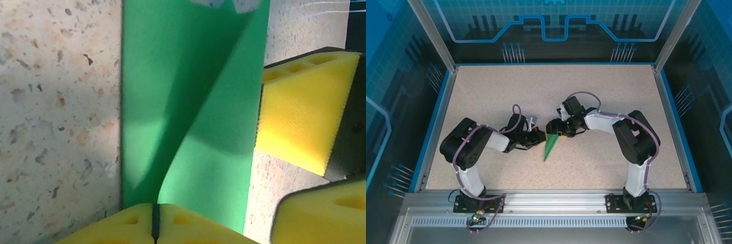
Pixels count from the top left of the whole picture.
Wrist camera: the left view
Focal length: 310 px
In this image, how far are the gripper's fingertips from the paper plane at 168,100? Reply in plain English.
37 mm from the fingertips.
